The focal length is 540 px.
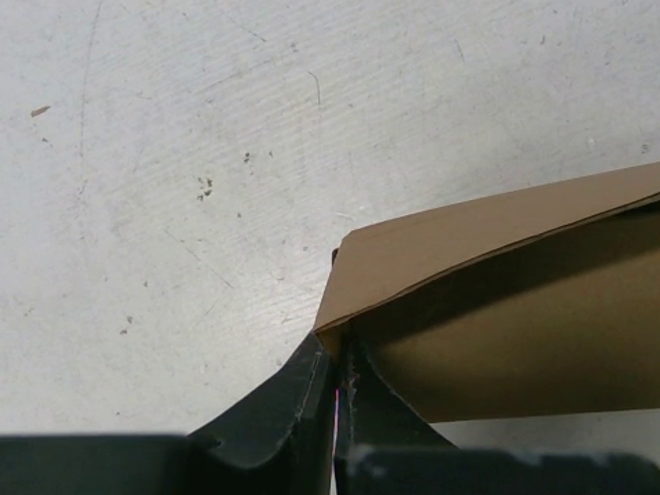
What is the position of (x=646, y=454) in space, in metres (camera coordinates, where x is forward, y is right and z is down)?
(0.203, 0.126, 0.082)

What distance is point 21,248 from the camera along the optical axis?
29.6cm

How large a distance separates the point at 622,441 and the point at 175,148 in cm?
24.4

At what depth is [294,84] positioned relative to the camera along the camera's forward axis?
26.7cm

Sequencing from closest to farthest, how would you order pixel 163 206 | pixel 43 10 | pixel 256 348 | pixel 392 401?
pixel 392 401 < pixel 256 348 < pixel 163 206 < pixel 43 10

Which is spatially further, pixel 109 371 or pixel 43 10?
pixel 43 10

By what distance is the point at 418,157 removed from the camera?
9.64 inches

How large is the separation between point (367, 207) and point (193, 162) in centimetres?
9.2

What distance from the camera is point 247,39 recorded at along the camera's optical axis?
277 millimetres

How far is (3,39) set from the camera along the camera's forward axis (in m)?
0.319

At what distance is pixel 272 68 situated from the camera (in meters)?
0.271

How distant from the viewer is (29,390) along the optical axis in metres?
0.283

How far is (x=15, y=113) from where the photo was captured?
310 millimetres

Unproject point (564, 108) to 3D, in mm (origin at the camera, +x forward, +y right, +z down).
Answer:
(231, 101, -60)

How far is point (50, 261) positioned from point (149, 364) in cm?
8.1

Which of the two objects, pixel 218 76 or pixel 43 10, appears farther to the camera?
pixel 43 10

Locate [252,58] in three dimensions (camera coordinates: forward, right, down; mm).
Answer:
(275, -38, -93)

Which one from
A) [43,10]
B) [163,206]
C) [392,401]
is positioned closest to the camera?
[392,401]

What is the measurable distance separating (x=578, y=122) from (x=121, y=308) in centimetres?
23.1

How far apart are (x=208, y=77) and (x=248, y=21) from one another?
0.112 ft

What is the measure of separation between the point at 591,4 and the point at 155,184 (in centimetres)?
21.9

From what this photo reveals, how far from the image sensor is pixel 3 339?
0.292 metres

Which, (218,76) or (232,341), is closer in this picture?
(232,341)
